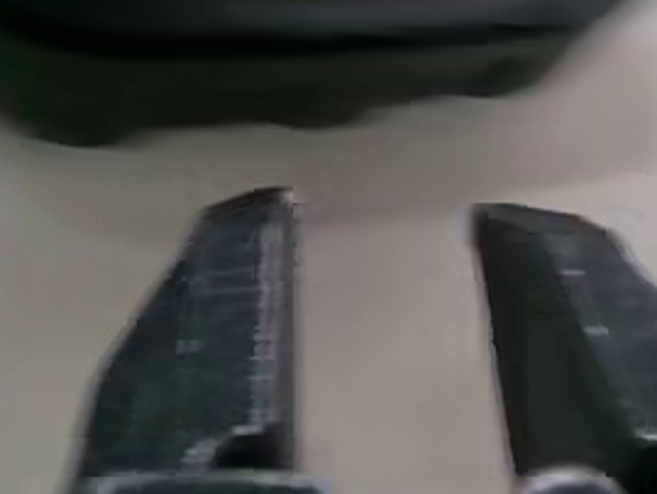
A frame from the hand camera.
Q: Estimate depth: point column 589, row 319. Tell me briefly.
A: 3.0 in or so.
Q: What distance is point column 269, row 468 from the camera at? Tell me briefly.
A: Maybe 2.6 in.
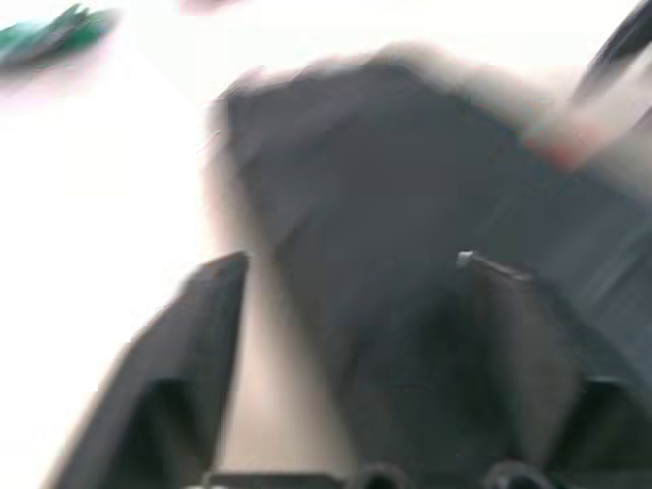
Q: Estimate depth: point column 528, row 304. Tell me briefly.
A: 3.0 in or so.
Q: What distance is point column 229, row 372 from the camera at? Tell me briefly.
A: Maybe 3.2 in.
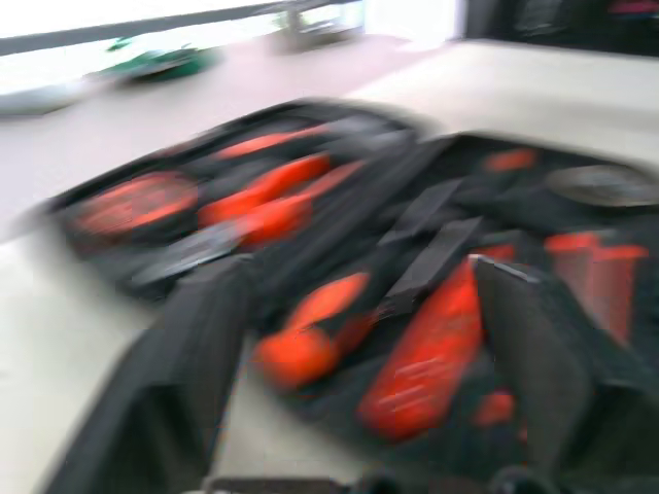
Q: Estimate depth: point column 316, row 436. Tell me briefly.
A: 5.2 in or so.
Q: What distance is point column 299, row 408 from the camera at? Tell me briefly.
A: Maybe 5.1 in.
